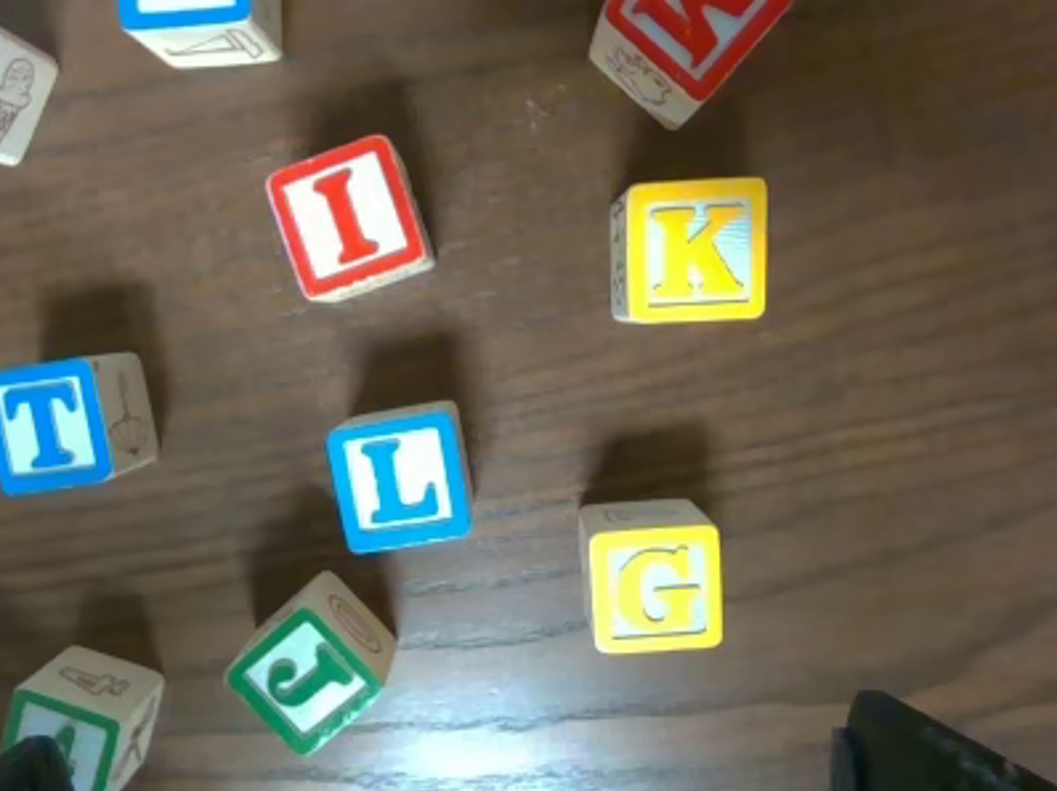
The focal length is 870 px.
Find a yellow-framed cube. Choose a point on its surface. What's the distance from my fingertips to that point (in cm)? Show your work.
Where the fingertips would meet: pixel (428, 790), depth: about 9.5 cm
Yellow-framed cube: pixel (689, 226), depth: about 18.8 cm
Forward = object depth - fingertip depth = 18.8 - 9.5 = 9.3 cm
Right of the fingertips: about 5.7 cm
Down from the fingertips: about -8.9 cm
Total distance = sqrt(forward^2 + right^2 + down^2) = sqrt(9.3^2 + 5.7^2 + (-8.9)^2) = 14.1 cm
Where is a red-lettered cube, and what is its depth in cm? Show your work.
Position in the image: (351, 229)
Edges: (326, 154), (373, 287)
Size in the image = sqrt((373 - 326)^2 + (287 - 154)^2) = 141 px
Real size: about 3.1 cm
Depth = focal length * real size / size in the image = 870 * 3.1 / 141 = 19.1 cm
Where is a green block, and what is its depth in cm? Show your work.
Position in the image: (298, 678)
Edges: (263, 640), (346, 722)
Size in the image = sqrt((346 - 263)^2 + (722 - 640)^2) = 117 px
Real size: about 2.9 cm
Depth = focal length * real size / size in the image = 870 * 2.9 / 117 = 21.6 cm
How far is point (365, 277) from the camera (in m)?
0.197
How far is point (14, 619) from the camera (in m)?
0.252
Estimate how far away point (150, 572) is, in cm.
24.6
